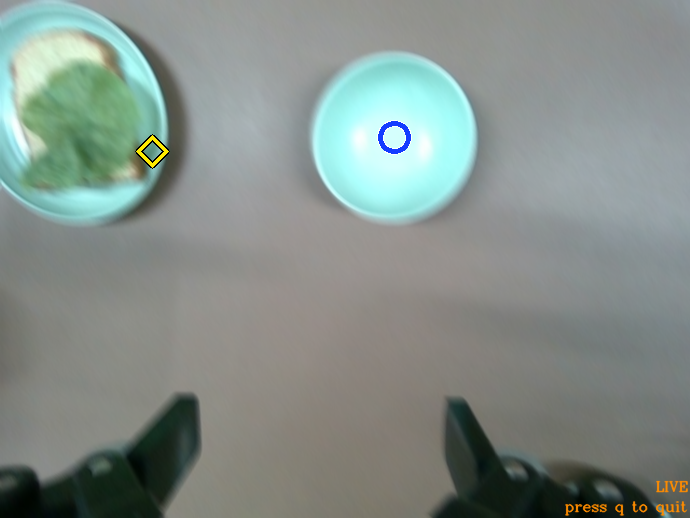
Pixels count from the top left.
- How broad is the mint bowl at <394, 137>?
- 13.8 centimeters
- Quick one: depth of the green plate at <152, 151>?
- 41.2 centimeters
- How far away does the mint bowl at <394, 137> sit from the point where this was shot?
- 39.0 centimeters
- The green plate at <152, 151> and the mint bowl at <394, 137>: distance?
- 23.8 centimeters
